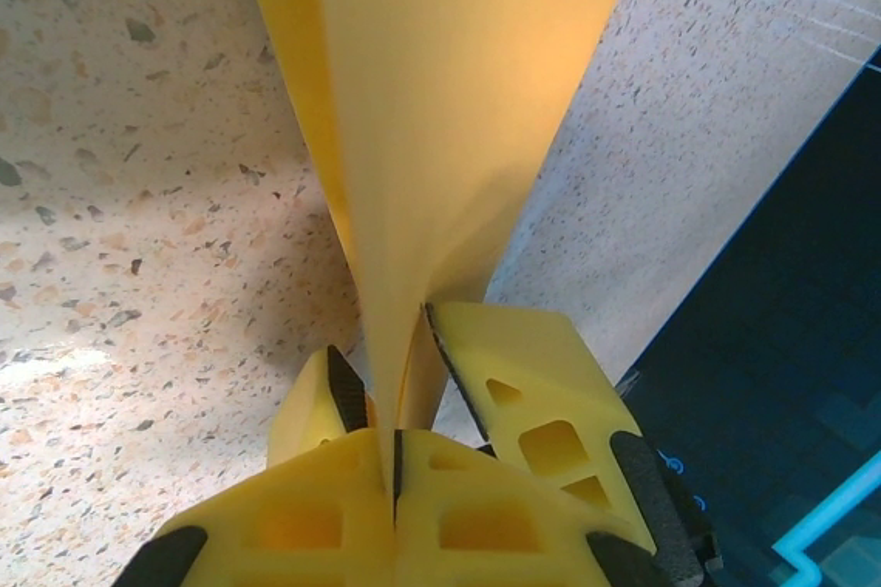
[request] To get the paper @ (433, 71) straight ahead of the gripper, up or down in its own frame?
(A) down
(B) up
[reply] B
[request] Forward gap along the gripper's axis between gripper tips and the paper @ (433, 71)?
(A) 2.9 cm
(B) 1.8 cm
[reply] A
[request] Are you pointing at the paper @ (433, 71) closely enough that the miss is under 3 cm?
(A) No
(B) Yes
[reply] A
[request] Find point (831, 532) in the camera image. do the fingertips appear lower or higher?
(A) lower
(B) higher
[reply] B
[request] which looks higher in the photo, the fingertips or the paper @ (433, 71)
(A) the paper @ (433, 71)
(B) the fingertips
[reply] A
